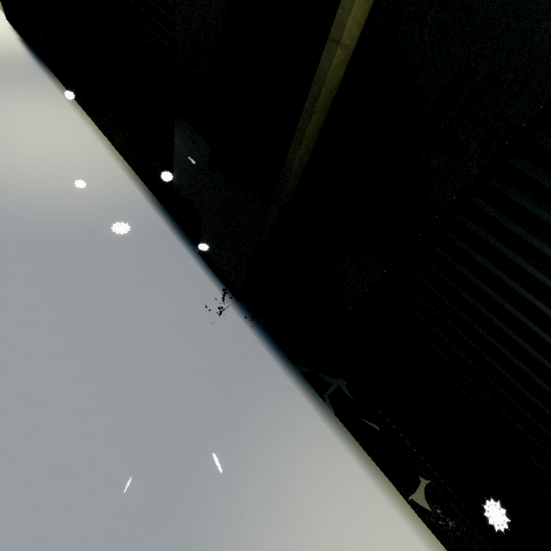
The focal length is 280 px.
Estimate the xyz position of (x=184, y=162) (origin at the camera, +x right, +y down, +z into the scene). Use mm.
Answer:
(-1165, -1452, 3533)

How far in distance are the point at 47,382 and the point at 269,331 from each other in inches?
88.3

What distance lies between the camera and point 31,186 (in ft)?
12.1

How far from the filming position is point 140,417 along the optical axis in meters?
2.49

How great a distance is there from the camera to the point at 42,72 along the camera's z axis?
545 centimetres

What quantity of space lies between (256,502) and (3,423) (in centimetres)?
216

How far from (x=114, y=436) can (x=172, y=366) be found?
726 mm

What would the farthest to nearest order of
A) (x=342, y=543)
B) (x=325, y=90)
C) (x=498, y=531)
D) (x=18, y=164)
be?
(x=18, y=164)
(x=498, y=531)
(x=342, y=543)
(x=325, y=90)

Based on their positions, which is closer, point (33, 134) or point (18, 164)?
point (18, 164)

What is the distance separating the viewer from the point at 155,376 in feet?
8.91

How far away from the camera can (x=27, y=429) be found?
2.23 m

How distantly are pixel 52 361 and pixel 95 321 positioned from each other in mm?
494

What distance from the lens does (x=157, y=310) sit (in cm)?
315

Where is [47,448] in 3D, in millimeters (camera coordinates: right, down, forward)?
(-1816, 1377, 2197)

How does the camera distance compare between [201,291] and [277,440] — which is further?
[201,291]

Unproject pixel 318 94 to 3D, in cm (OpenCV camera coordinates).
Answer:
(27, -113, 172)

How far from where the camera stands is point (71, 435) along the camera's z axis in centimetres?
228

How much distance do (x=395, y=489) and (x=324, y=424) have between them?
0.89 meters

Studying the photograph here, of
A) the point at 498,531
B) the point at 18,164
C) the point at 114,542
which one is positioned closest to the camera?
the point at 114,542

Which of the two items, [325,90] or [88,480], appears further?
[88,480]

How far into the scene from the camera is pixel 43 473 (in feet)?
6.90

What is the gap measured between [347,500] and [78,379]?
2.72 meters

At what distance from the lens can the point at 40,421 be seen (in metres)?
2.28
